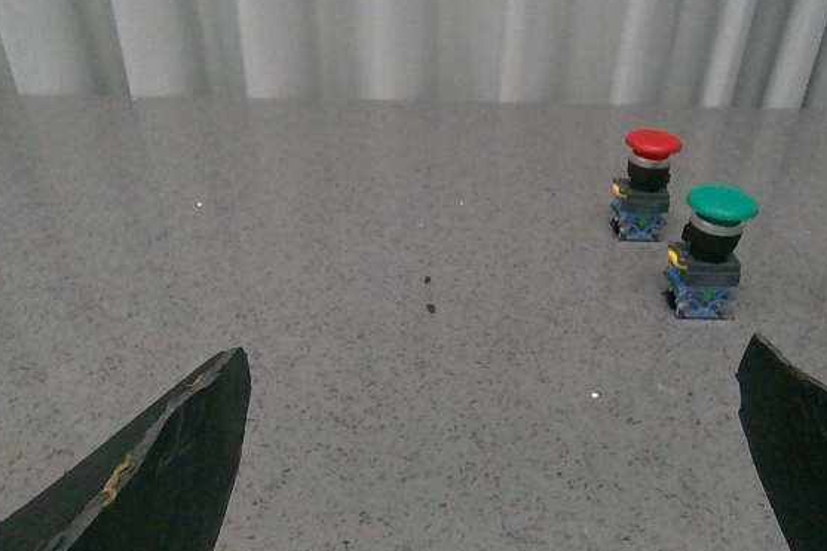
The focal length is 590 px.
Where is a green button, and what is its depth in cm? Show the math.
Location: (722, 205)
Endpoints: (689, 204), (757, 204)
Apparent span = 757 − 689 = 68 px
Actual span ≈ 3.6 cm
Depth = focal length × actual span / apparent span = 590 × 3.6 / 68 = 31.2 cm
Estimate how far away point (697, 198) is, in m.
0.34
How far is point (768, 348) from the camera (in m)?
0.09
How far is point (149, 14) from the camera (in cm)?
70.0
